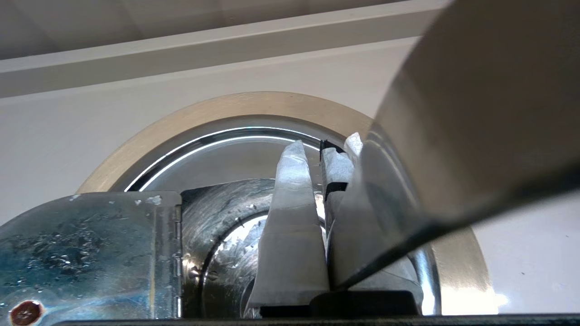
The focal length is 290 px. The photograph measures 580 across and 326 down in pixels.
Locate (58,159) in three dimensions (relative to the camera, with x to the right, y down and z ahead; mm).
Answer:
(-189, -4, 233)

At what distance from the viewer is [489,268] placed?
0.590 feet

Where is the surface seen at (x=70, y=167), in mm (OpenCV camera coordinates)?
(-178, 3, 232)

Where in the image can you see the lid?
(476,113)

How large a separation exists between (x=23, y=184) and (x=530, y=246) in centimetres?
36.3

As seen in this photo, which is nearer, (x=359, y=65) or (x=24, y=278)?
(x=24, y=278)

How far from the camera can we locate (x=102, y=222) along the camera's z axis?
0.171 m

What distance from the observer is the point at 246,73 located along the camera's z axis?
0.255m

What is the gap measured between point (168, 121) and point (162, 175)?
0.140 ft

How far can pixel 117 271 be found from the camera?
16.1cm

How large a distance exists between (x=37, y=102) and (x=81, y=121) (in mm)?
46

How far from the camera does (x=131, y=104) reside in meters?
0.248

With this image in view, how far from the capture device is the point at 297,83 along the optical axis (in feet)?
0.826

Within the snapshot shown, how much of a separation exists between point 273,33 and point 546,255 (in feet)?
0.805

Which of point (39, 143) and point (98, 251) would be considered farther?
point (39, 143)

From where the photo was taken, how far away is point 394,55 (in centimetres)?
25.7

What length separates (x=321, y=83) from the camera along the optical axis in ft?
0.822
